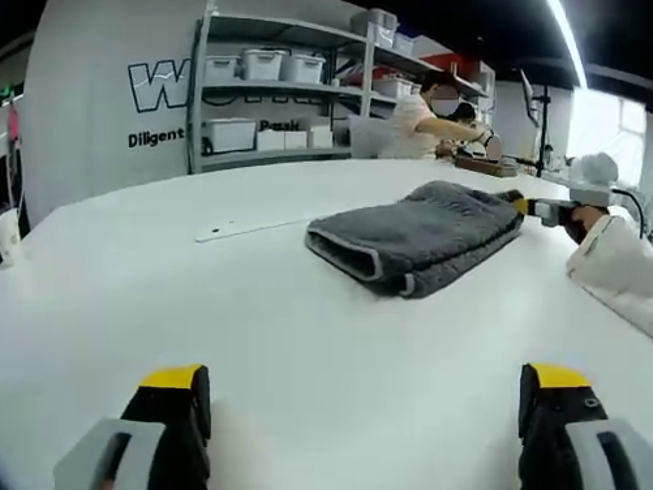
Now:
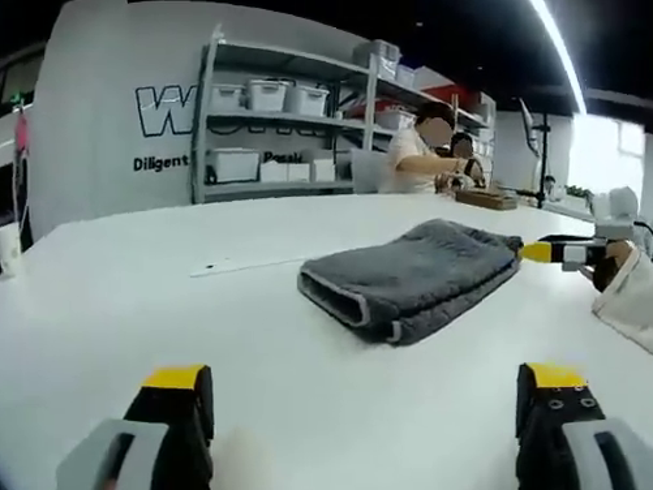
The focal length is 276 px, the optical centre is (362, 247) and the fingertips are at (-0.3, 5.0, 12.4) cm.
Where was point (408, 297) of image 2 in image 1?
[419, 252]
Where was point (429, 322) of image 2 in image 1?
[440, 276]
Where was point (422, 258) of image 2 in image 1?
[429, 217]
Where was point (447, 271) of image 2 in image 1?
[453, 230]
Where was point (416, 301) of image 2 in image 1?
[427, 256]
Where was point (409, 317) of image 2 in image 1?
[421, 270]
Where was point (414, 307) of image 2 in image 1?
[426, 260]
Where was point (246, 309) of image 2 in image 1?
[255, 269]
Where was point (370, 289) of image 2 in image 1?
[382, 245]
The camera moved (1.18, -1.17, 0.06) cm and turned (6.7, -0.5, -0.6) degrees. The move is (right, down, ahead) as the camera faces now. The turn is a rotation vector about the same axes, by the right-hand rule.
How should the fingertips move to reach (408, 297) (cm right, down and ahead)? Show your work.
Match in image 1: (419, 252)
Lens distortion: small
Corrected for the turn = (419, 252) rotated by (-6.7, 0.5, 0.6) degrees = (422, 285)
Disparity in x = 422 - 408 = 14 px
Pixels from centre = 422 - 362 = 60 px
Depth = (focal length × move right - pixels from centre × move ahead) / disparity = (276 × 1.18 - 60 × 0.06) / 14 = (325.68 - 3.6) / 14 = 322.08 / 14 = 23.0 cm
Right of the camera ≈ 4.0 cm
Down from the camera ≈ 4.3 cm
From the fingertips = (right, down, depth) - fingertips = (4.0, 4.3, 23.0) - (-0.3, 5.0, 12.4) = (4.3, -0.7, 10.6) cm
Would closing now pinch that exact spot? no
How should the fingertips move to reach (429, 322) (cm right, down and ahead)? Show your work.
Match in image 1: (440, 276)
Lens distortion: too large to triangulate
Depth ≈ 23.4 cm
Right of the camera ≈ 6.0 cm
Down from the camera ≈ 6.7 cm
From the fingertips = (right, down, depth) - fingertips = (6.0, 6.7, 23.4) - (-0.3, 5.0, 12.4) = (6.3, 1.7, 11.0) cm
Would closing now pinch that exact spot? no
